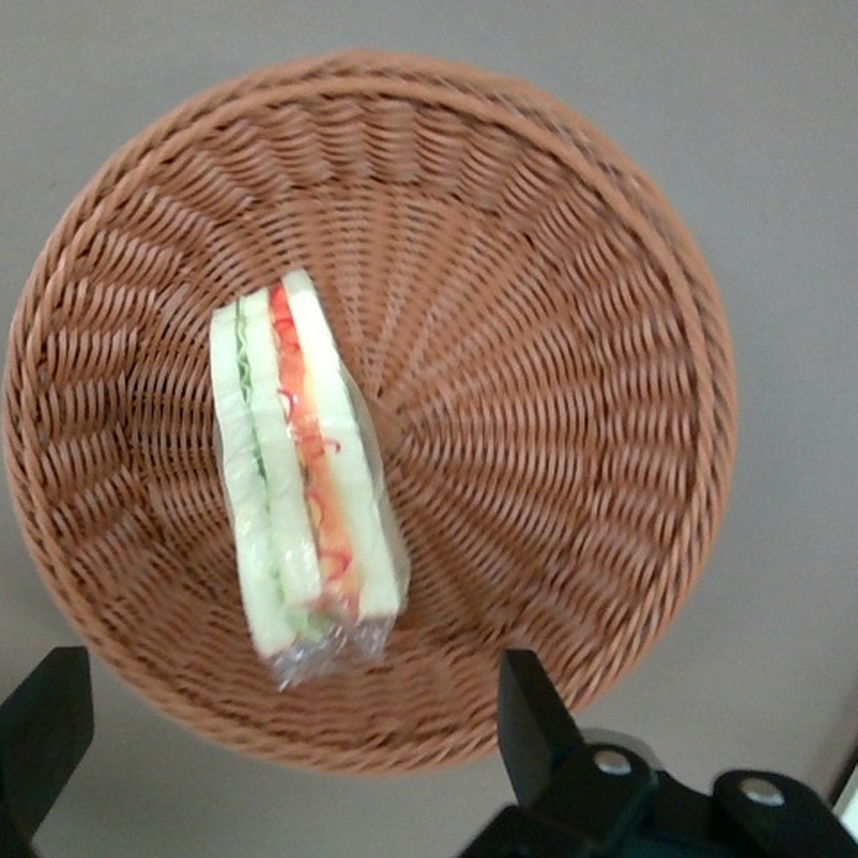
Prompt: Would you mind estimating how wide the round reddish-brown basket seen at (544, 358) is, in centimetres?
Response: Roughly 29.1 cm.

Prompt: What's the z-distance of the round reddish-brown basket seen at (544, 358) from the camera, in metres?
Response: I'd say 0.307 m.

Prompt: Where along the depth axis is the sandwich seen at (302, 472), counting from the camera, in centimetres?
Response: Around 23.4 cm.

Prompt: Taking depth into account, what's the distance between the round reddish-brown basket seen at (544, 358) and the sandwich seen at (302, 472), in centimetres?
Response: That's roughly 13.4 cm.

